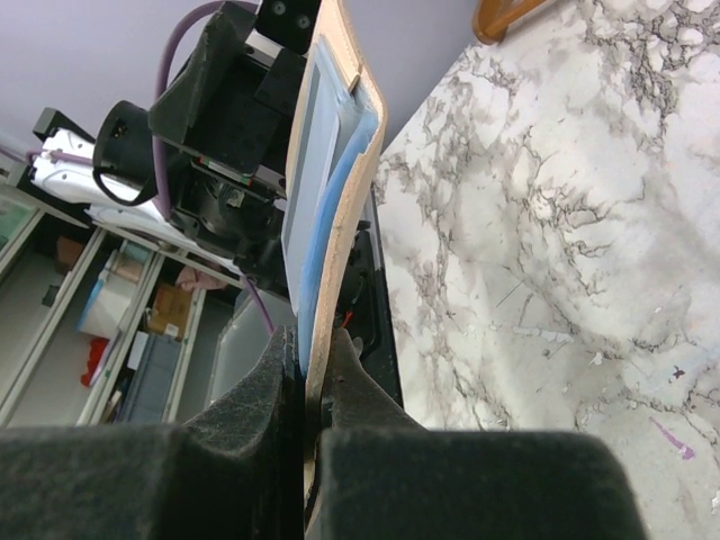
Give me the depth of pixel 372,376. Give it in cm. A rough figure will do. Reply in plain English.
Answer:
Around 50 centimetres.
farther from camera: pixel 487,115 or pixel 135,377? Reply in plain English.
Answer:
Pixel 135,377, it's more distant.
What is the depth value of pixel 223,143 (cm)? A rough figure will do. Reply in plain English.
Answer:
Approximately 26 centimetres.
